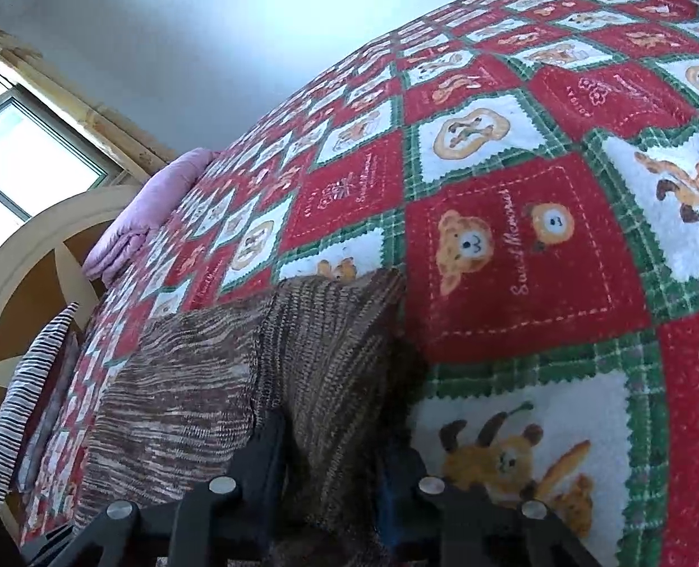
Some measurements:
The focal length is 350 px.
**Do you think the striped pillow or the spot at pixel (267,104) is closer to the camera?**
the striped pillow

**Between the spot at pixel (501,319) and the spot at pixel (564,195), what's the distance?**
roughly 60 mm

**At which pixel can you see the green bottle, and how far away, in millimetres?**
not in the image

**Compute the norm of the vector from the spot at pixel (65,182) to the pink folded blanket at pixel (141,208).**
roughly 913 mm

